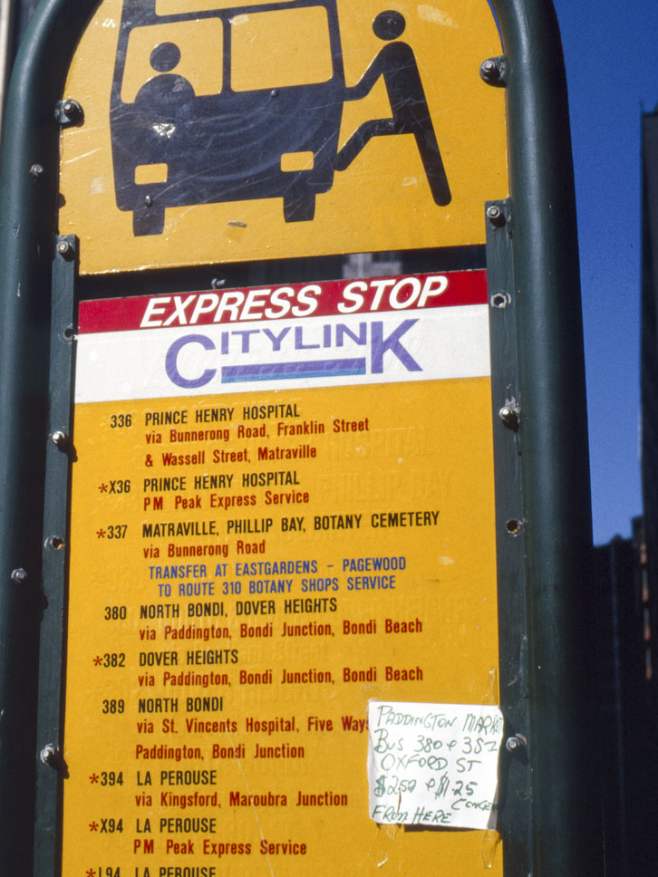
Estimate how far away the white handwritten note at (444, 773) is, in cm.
215.2
